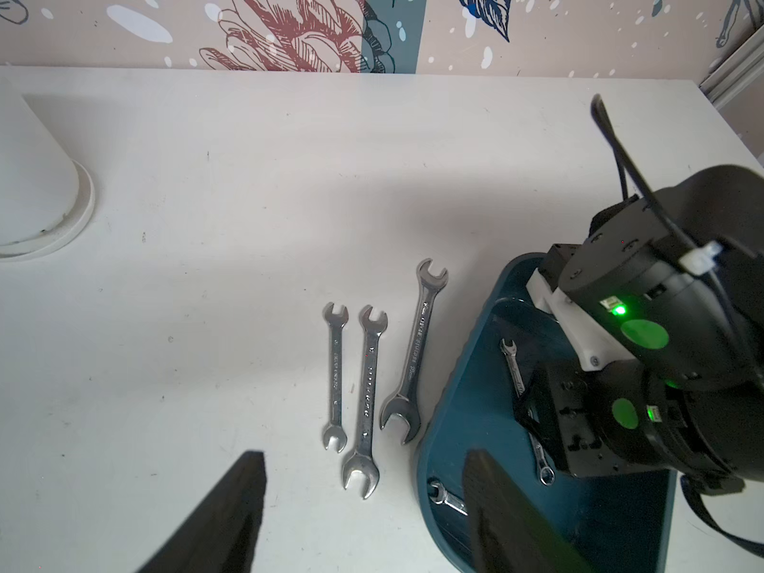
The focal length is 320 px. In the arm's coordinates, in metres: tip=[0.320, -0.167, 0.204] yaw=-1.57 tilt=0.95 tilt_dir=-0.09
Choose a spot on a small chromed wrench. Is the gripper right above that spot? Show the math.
Small chromed wrench: at (360, 462)
Spot straight below the gripper: (336, 460)
Gap right in the picture ≈ 0.020 m
Gap up in the picture ≈ -0.002 m
Picture right, in the arm's axes = (cos(yaw), sin(yaw)) = (cos(-1.57), sin(-1.57)) = (0.001, -1.000)
Picture up, in the arm's axes = (-sin(yaw), cos(yaw)) = (1.000, 0.001)
Move = gap right × picture right + gap up × picture up = 0.020 × (0.001, -1.000) + (-0.002) × (1.000, 0.001) = (-0.002, -0.020) m
New position = tip + move = (0.320, -0.167) + (-0.002, -0.020) = (0.318, -0.187) m
Distance to move = √((-0.002)² + (-0.020)²) = 0.02010 m
Lined up (within 0.02 m)? 0.02010 ≥ 0.02, so no
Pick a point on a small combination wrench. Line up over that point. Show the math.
Small combination wrench: at (545, 472)
Spot straight below the gripper: (336, 460)
Gap right in the picture ≈ 0.181 m
Gap up in the picture ≈ -0.009 m
Picture right, in the arm's axes = (cos(yaw), sin(yaw)) = (cos(-1.57), sin(-1.57)) = (0.001, -1.000)
Picture up, in the arm's axes = (-sin(yaw), cos(yaw)) = (1.000, 0.001)
Move = gap right × picture right + gap up × picture up = 0.181 × (0.001, -1.000) + (-0.009) × (1.000, 0.001) = (-0.009, -0.181) m
New position = tip + move = (0.320, -0.167) + (-0.009, -0.181) = (0.311, -0.348) m
Distance to move = √((-0.009)² + (-0.181)²) = 0.181 m
Already lined up (within 0.02 m)? 0.181 ≥ 0.02, so no
